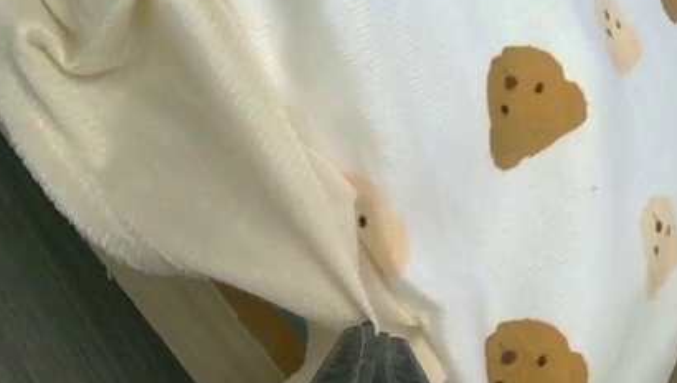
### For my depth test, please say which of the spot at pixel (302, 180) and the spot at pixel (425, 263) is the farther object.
the spot at pixel (425, 263)

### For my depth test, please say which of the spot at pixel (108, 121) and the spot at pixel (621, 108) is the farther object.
the spot at pixel (621, 108)

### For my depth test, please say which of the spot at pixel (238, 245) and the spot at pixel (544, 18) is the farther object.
the spot at pixel (544, 18)

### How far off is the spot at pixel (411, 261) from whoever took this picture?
17.7cm

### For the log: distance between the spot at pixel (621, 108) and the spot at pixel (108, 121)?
17.8cm

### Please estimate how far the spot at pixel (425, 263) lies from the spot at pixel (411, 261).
0.5cm

